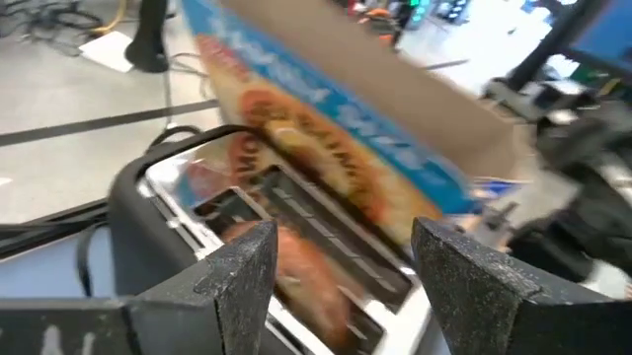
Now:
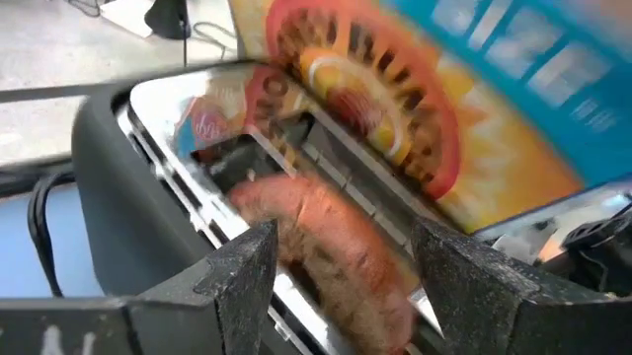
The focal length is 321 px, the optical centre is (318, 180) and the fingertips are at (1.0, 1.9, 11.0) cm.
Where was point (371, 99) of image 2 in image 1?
[318, 155]
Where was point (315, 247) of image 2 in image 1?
[281, 266]
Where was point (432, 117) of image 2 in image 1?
[357, 170]
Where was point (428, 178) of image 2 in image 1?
[365, 208]
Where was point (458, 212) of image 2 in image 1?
[390, 230]
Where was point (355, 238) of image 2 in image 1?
[308, 258]
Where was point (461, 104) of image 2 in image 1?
[370, 164]
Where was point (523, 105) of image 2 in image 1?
[400, 168]
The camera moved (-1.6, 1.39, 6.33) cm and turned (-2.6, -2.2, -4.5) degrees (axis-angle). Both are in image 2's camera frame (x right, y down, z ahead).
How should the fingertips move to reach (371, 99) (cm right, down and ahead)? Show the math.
Match in image 1: (318, 155)
Lens distortion: small
Without the rotation = (318, 155) rotated by (2.6, 2.2, 4.5) degrees = (333, 141)
Disparity in y = 141 − 99 = 42 px
Pixels from centre = 141 − 180 = -39 px
Depth = (focal length × move down − pixels from centre × move ahead) / disparity = (321 × 1.39 − (-39) × 6.33) / 42 = (446.19 − (-246.87)) / 42 = 693.06 / 42 = 16.5 cm
Right of the camera = (x − centre x) × depth / focal length = (371 − 318) × 16.5 / 321 = 2.7 cm
Down from the camera = (y − centre y) × depth / focal length = (99 − 180) × 16.5 / 321 = -4.2 cm
From the fingertips = (right, down, depth) − fingertips = (2.7, -4.2, 16.5) − (1.0, 1.9, 11.0) = (1.7, -6.1, 5.5) cm
Would closing now pinch that exact spot? no
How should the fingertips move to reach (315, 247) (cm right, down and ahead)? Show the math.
Match in image 1: (281, 266)
Lens distortion: small
Without the rotation = (281, 266) rotated by (2.6, 2.2, 4.5) degrees = (288, 248)
Disparity in x = 288 − 315 = -27 px
Pixels from centre = 288 − 318 = -30 px
Depth = (focal length × move right − pixels from centre × move ahead) / disparity = (321 × (-1.6) − (-30) × 6.33) / (-27) = (-513.6 − (-189.9)) / (-27) = -323.7 / (-27) = 12.0 cm
Right of the camera = (x − centre x) × depth / focal length = (315 − 318) × 12.0 / 321 = -0.1 cm
Down from the camera = (y − centre y) × depth / focal length = (247 − 180) × 12.0 / 321 = 2.5 cm
From the fingertips = (right, down, depth) − fingertips = (-0.1, 2.5, 12.0) − (1.0, 1.9, 11.0) = (-1.1, 0.6, 1.0) cm
Would closing now pinch that exact spot? maybe
